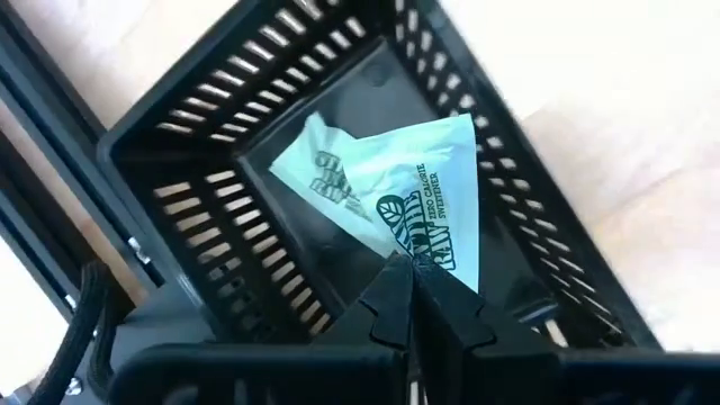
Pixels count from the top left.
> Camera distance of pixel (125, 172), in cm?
Approximately 12.1 cm
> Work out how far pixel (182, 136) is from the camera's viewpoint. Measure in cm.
Approximately 13.3 cm
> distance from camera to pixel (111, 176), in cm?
Approximately 12.1 cm
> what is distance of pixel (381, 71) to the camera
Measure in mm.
Approximately 144 mm
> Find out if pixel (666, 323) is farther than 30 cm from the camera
Nope
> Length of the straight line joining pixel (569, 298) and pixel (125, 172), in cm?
Approximately 16.1 cm
